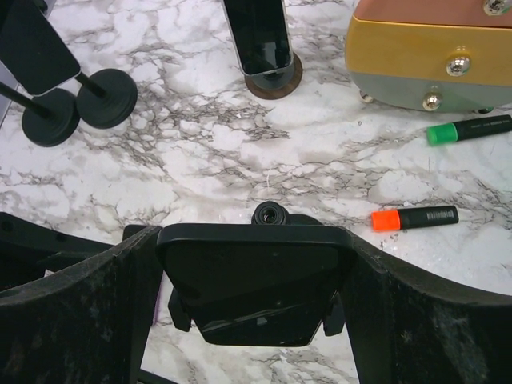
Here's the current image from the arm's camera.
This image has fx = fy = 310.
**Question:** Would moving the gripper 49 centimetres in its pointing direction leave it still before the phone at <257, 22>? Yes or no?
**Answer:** no

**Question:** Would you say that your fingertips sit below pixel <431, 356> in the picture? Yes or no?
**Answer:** No.

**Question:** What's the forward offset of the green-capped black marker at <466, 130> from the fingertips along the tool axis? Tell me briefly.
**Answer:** Still 25.1 centimetres.

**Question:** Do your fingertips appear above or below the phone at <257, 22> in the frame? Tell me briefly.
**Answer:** The fingertips appear below the phone at <257, 22> in the frame.

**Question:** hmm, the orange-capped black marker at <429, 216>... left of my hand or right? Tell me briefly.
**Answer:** From what I can see, right.

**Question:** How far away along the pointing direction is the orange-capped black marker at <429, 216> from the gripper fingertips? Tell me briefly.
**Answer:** 15.4 centimetres from the fingertips.

